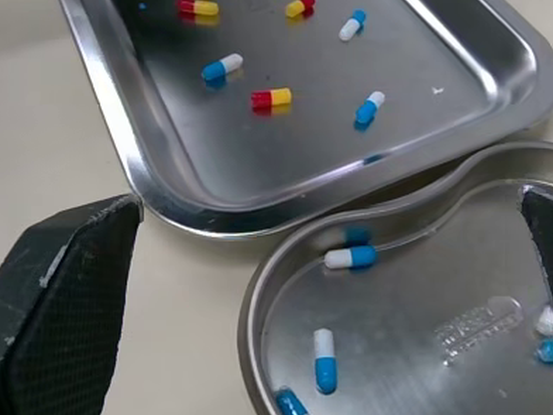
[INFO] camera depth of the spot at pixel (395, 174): 8.7 inches
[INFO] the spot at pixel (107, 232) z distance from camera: 3.4 inches
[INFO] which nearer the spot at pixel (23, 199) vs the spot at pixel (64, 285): The spot at pixel (64, 285)
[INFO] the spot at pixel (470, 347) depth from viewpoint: 8.1 inches
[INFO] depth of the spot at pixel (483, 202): 9.1 inches
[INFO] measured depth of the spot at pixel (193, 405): 7.5 inches
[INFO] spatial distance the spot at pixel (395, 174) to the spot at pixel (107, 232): 6.1 inches
